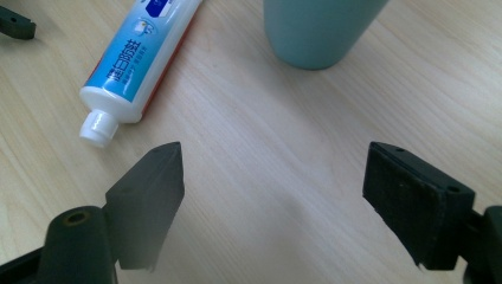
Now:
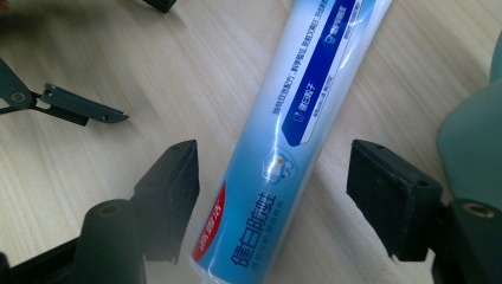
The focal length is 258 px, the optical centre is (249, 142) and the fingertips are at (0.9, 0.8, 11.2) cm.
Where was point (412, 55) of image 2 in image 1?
out of view
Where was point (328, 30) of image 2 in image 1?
out of view
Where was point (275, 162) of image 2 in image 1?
[139, 25]
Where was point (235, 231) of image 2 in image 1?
[110, 62]
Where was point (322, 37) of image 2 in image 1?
out of view
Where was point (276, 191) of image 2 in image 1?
[141, 40]
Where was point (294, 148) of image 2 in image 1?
[154, 19]
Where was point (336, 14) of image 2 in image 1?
out of view
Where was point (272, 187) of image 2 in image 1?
[138, 37]
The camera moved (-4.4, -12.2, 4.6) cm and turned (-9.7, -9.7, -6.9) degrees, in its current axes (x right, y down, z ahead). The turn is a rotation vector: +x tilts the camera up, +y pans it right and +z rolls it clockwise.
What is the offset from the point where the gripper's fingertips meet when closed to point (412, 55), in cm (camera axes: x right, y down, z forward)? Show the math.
Same point in image 1: out of view, so can't triangulate
Estimated depth: about 15.0 cm
Right of the camera: about 9.6 cm
Down from the camera: about -5.2 cm
From the fingertips = (right, down, depth) - fingertips = (9.6, -5.2, 15.0) - (0.9, 0.8, 11.2) = (8.7, -6.0, 3.8) cm
Would closing now pinch that exact spot? no
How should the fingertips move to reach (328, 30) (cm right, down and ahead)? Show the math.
Same point in image 1: out of view, so can't triangulate
Estimated depth: about 13.6 cm
Right of the camera = (x - centre x) * depth / focal length = (328 - 249) * 13.6 / 258 = 4.2 cm
Down from the camera = (y - centre y) * depth / focal length = (30 - 142) * 13.6 / 258 = -5.9 cm
From the fingertips = (right, down, depth) - fingertips = (4.2, -5.9, 13.6) - (0.9, 0.8, 11.2) = (3.3, -6.7, 2.4) cm
Would closing now pinch that exact spot? no
